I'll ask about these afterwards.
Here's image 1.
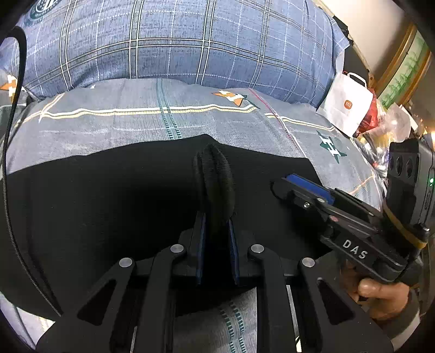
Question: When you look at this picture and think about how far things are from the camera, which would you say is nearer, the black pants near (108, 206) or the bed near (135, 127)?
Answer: black pants

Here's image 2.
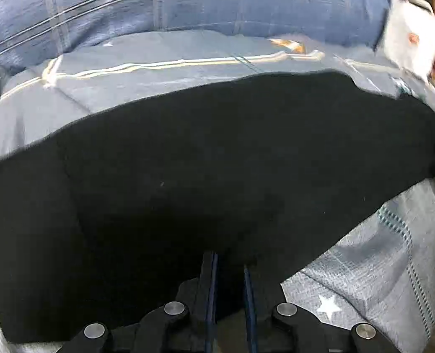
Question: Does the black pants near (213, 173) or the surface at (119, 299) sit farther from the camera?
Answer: black pants near (213, 173)

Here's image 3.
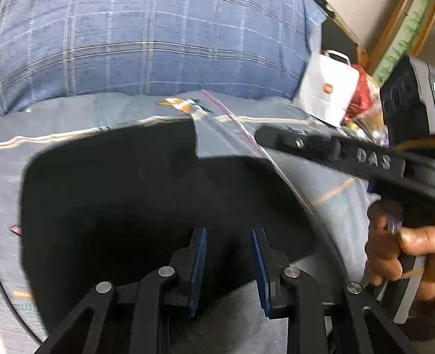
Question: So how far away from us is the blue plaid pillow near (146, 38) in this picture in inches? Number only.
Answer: 13

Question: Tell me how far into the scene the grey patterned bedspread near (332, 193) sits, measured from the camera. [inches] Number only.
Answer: 12

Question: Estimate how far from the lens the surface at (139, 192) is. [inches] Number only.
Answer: 6

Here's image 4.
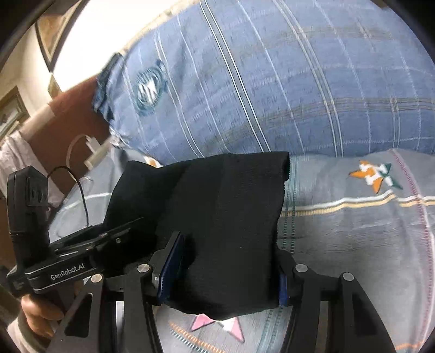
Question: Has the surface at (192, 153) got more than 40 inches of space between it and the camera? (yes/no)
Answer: no

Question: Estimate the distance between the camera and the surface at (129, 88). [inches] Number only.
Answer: 15

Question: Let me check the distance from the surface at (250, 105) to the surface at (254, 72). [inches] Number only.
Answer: 3

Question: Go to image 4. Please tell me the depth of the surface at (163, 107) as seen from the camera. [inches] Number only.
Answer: 15

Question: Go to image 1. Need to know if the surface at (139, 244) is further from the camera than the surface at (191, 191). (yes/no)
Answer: no

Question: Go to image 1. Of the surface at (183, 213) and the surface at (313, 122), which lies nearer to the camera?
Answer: surface at (183, 213)

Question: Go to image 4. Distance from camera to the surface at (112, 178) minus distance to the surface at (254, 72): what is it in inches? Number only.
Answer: 6

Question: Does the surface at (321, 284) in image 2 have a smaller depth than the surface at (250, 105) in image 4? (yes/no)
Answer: yes

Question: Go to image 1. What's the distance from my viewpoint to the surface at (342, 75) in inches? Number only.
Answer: 16

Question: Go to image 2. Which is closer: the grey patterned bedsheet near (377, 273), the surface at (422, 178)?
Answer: grey patterned bedsheet near (377, 273)

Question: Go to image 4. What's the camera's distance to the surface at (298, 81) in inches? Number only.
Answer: 9

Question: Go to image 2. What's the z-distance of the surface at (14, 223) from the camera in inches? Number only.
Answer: 4

